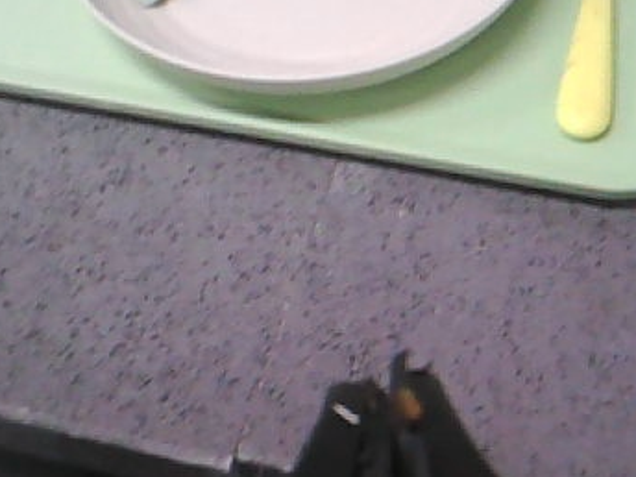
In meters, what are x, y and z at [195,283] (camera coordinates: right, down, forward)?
(-0.046, 0.017, 0.344)

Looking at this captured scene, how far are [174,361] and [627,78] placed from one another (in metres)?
0.220

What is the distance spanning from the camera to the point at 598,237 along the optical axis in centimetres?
34.0

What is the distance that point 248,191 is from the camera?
1.199ft

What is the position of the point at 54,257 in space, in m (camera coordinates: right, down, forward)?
(-0.100, 0.007, 0.355)

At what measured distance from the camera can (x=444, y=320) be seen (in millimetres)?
327

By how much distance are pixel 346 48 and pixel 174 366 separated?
162 millimetres

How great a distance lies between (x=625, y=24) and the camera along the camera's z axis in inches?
15.60

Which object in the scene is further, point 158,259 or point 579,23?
point 579,23

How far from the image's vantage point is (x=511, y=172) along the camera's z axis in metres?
0.347

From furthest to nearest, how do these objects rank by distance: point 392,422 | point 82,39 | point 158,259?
point 82,39, point 158,259, point 392,422

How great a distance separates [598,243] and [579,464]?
0.086 metres

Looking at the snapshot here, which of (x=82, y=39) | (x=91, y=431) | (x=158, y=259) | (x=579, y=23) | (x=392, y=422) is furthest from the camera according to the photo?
(x=82, y=39)

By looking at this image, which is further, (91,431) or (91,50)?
(91,50)

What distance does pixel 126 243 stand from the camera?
35.6 centimetres

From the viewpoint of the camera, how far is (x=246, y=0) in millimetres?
421

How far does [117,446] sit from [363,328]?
0.303 ft

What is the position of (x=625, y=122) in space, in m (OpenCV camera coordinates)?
(0.126, -0.047, 0.366)

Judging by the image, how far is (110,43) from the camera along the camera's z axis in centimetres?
41.3

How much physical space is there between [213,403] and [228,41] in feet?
0.561

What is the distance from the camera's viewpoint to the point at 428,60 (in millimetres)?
365

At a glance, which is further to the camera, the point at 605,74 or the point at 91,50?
the point at 91,50

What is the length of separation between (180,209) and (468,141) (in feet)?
0.391
